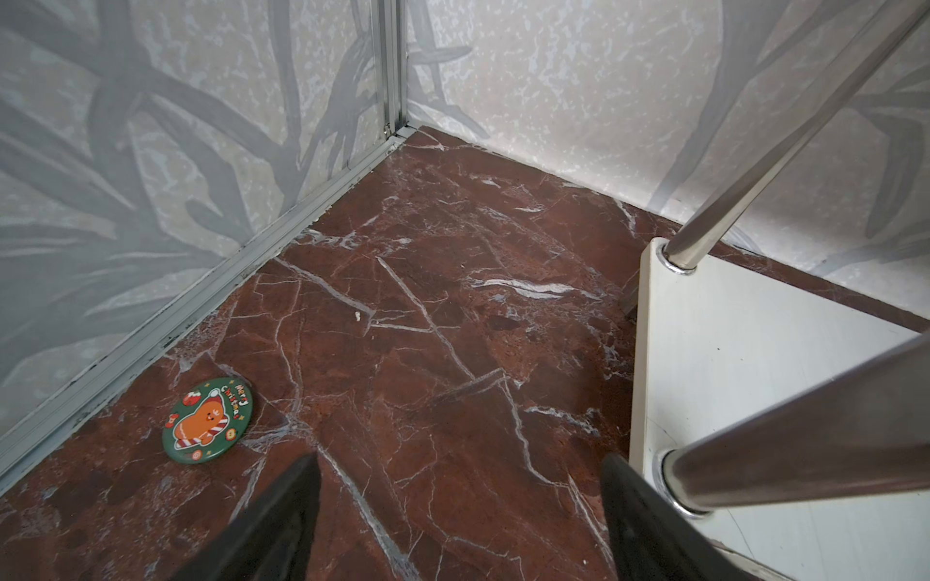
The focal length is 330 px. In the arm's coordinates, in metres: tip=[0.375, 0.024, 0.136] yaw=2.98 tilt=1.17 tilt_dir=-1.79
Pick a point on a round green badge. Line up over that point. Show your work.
Round green badge: at (208, 420)
Where the gripper would land: (429, 532)
Gap right in the picture ~ -0.140 m
Gap up in the picture ~ 0.052 m
Picture right, in the arm's axes = (cos(yaw), sin(yaw)) = (cos(2.98), sin(2.98)) = (-0.987, 0.161)
Picture up, in the arm's axes = (-sin(yaw), cos(yaw)) = (-0.161, -0.987)
Move = gap right * picture right + gap up * picture up = -0.140 * (-0.987, 0.161) + 0.052 * (-0.161, -0.987) = (0.130, -0.074) m
New position = tip + move = (0.375, 0.024) + (0.130, -0.074) = (0.505, -0.050) m
Distance to move = sqrt(0.130**2 + (-0.074)**2) = 0.150 m
Lined up before the move (within 0.02 m)? 0.150 >= 0.02, so no
